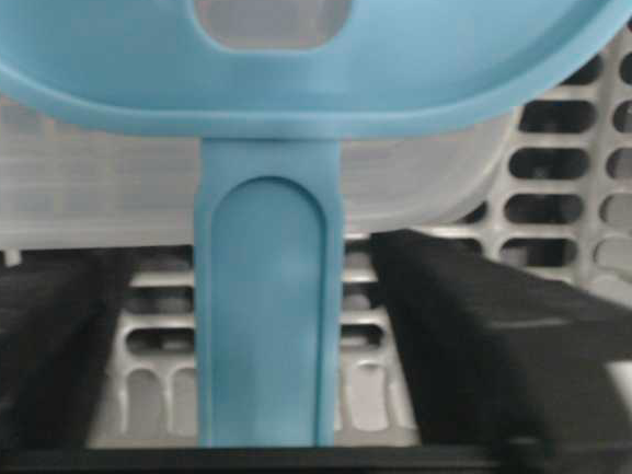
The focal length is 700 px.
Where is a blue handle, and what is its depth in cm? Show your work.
Location: (271, 309)
Edge pixels: (195, 292), (340, 292)
Size in the image = 340 - 195 = 145 px
Real size ~ 2.4 cm
Distance from the camera = focal length * real size / size in the image = 700 * 2.4 / 145 = 11.6 cm
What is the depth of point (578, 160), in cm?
20.3
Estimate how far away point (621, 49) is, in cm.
19.2
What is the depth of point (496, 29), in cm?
10.6
